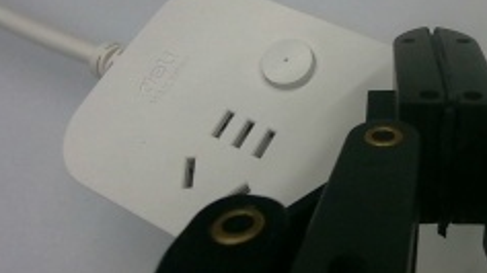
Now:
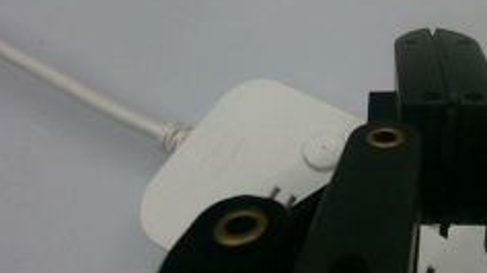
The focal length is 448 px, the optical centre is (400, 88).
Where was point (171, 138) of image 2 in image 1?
[105, 61]
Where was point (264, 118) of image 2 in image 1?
[211, 29]
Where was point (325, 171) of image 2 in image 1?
[289, 89]
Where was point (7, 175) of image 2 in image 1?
out of view
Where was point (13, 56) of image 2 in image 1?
out of view
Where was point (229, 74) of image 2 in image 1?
out of view
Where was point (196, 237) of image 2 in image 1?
on the gripper
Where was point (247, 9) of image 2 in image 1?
out of view
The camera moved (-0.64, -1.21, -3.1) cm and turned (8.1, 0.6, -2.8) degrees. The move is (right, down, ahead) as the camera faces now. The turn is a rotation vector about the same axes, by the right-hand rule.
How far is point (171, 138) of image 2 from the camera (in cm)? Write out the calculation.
Same point in image 1: (105, 61)
Lens distortion: small
With the camera's turn undone = (105, 61) rotated by (-8.1, -0.6, 2.8) degrees = (99, 110)
Disparity in x = 99 - 171 = -72 px
Pixels from centre = 99 - 400 = -301 px
Depth = (focal length * move right - pixels from centre * move ahead) / disparity = (448 * (-0.64) - (-301) * (-3.1)) / (-72) = (-286.72 - 933.1) / (-72) = -1219.82 / (-72) = 16.9 cm
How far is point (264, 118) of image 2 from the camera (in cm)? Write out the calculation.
Same point in image 1: (211, 29)
Lens distortion: small
With the camera's turn undone = (211, 29) rotated by (-8.1, -0.6, 2.8) degrees = (209, 83)
Disparity in x = 209 - 264 = -55 px
Pixels from centre = 209 - 400 = -191 px
Depth = (focal length * move right - pixels from centre * move ahead) / disparity = (448 * (-0.64) - (-191) * (-3.1)) / (-55) = (-286.72 - 592.1) / (-55) = -878.82 / (-55) = 16.0 cm
